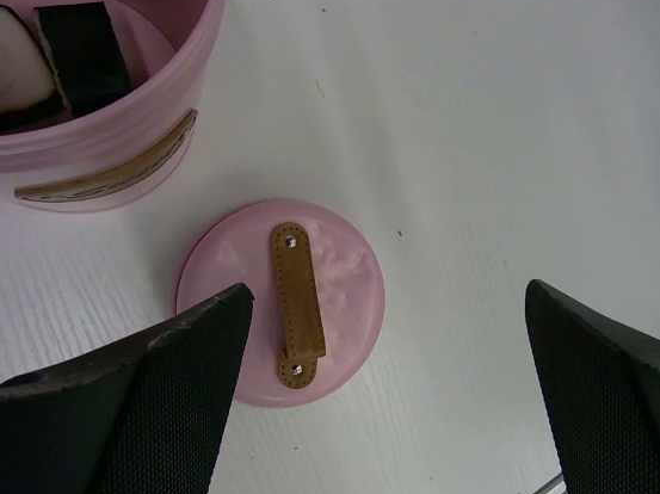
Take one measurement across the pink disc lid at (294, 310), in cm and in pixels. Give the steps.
Actual span ≈ 10.4 cm
Edges: (229, 214), (343, 382)
Apparent span = √((343 − 229)² + (382 − 214)²) = 203 px
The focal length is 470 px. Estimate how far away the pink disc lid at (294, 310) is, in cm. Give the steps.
Depth = focal length × actual span ÷ apparent span = 470 × 10.4 ÷ 203 = 24.1 cm
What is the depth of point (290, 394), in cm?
23.4
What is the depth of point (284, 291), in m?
0.23
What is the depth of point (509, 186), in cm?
32.2
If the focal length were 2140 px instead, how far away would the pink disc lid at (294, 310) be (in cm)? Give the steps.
Depth = focal length × actual span ÷ apparent span = 2140 × 10.4 ÷ 203 = 109.6 cm
